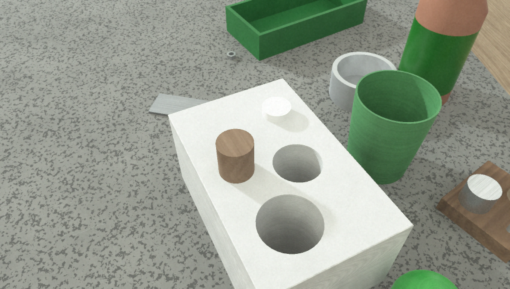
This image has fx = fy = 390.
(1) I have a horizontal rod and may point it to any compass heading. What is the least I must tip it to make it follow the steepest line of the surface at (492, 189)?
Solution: Around 0 deg.
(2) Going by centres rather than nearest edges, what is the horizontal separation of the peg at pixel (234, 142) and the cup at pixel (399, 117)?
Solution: Around 13.6 centimeters.
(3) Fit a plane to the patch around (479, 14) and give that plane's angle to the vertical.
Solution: Around 29 deg.
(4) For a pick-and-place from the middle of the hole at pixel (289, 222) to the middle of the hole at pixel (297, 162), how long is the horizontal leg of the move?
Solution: Around 4.5 centimeters.
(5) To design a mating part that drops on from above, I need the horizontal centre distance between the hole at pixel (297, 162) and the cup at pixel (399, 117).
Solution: Around 10.0 centimeters.
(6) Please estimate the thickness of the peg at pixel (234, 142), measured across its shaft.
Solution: Around 2.3 centimeters.
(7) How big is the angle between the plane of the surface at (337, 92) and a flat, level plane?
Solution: Around 89 deg.
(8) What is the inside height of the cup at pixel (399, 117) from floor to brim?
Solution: Around 7.4 centimeters.
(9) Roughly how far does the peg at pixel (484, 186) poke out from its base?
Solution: Around 1.8 centimeters.
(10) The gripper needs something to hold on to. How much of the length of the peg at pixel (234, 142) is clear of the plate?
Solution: Around 2.5 centimeters.
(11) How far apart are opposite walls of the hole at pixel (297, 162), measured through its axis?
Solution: Around 3.2 centimeters.
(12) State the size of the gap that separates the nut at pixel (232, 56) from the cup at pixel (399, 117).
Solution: Around 17.7 centimeters.
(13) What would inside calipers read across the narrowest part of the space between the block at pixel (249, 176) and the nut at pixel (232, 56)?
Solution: Around 13.8 centimeters.
